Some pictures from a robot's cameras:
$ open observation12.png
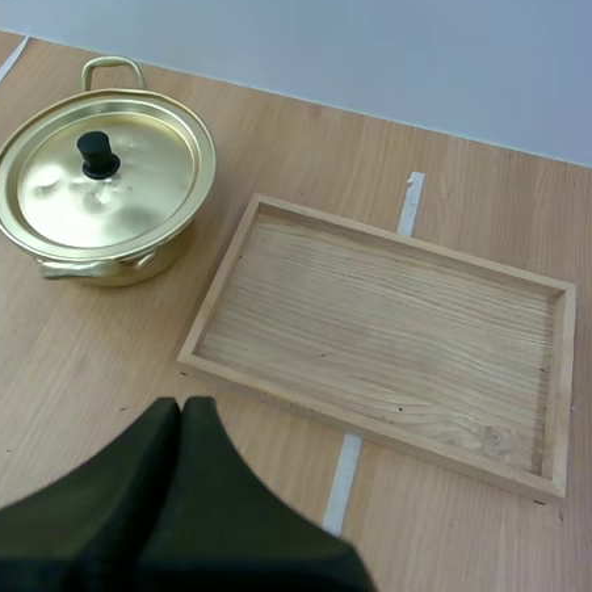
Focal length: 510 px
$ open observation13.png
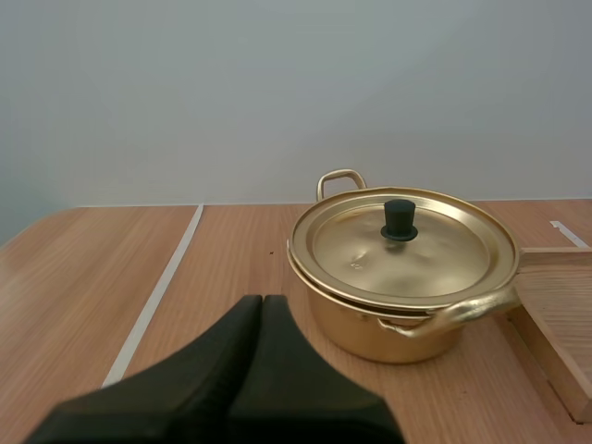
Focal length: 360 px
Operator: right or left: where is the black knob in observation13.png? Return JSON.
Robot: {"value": "right"}
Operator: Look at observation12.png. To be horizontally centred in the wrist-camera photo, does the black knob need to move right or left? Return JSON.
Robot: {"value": "right"}
